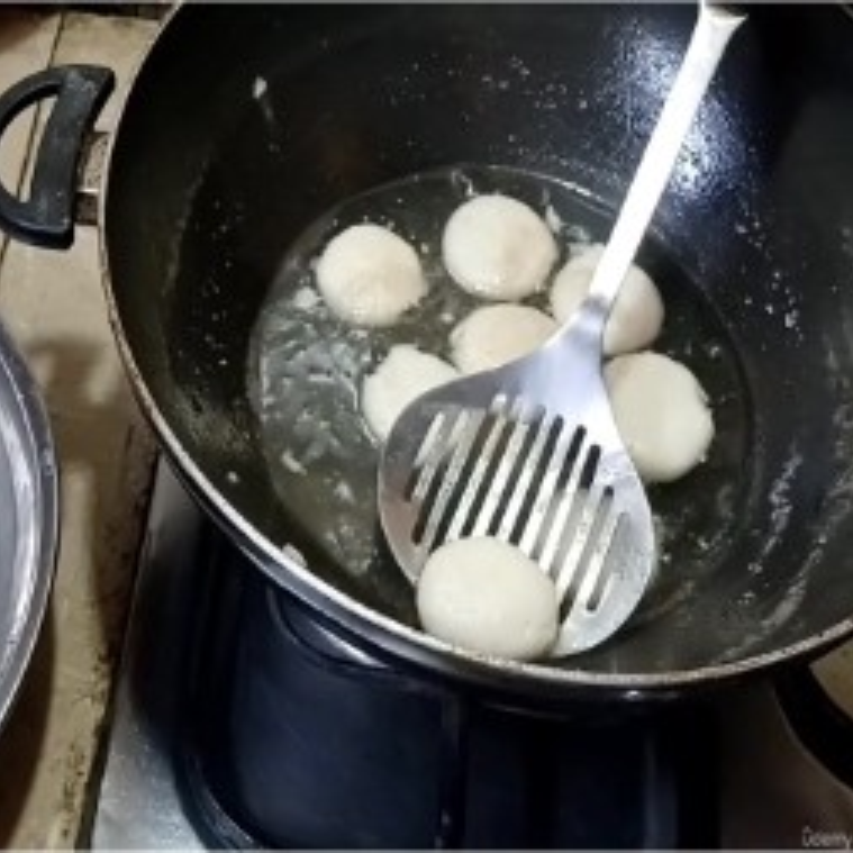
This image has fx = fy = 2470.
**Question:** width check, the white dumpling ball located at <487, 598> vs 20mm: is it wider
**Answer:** yes

